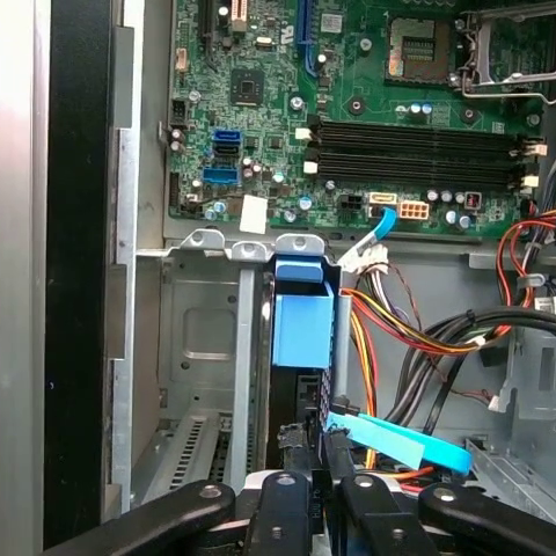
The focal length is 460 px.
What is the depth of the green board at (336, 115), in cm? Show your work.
Real size ~ 23.2 cm
Edge pixels: (185, 115), (539, 115)
Apparent size = 539 - 185 = 354 px
Distance = focal length * real size / apparent size = 460 * 23.2 / 354 = 30.1 cm
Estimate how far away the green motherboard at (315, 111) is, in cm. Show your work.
Real size ~ 24.1 cm
Edge pixels: (171, 105), (539, 122)
Apparent size = sqrt((539 - 171)**2 + (122 - 105)**2) = 368 px
Distance = focal length * real size / apparent size = 460 * 24.1 / 368 = 30.1 cm
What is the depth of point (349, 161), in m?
0.295
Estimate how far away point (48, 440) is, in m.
0.149
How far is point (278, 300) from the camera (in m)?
0.165
